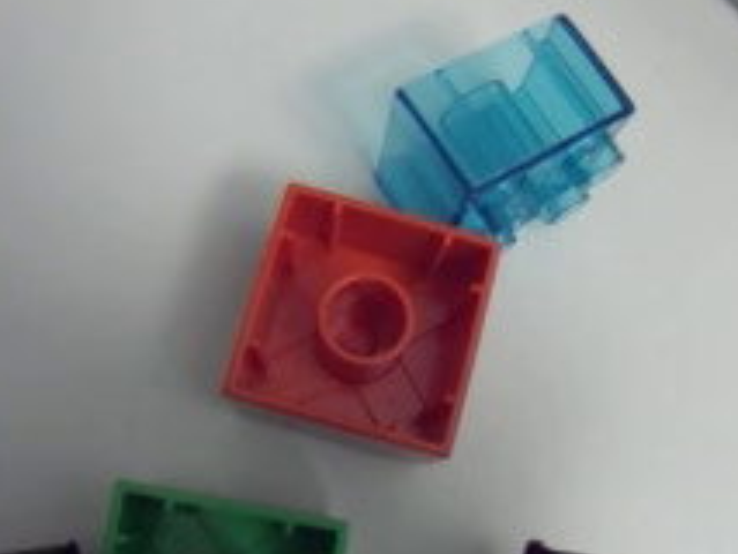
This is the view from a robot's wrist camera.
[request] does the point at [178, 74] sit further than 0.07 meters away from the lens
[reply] Yes.
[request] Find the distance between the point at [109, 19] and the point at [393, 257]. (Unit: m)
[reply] 0.076
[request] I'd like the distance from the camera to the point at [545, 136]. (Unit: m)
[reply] 0.109
